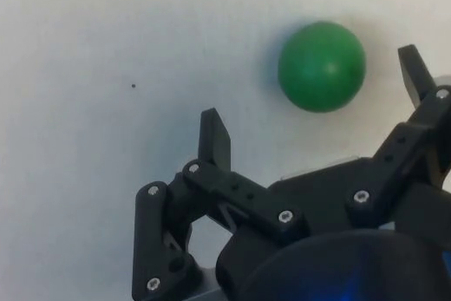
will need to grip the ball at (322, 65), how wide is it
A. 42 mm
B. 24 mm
A
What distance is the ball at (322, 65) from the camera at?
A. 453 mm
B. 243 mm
B
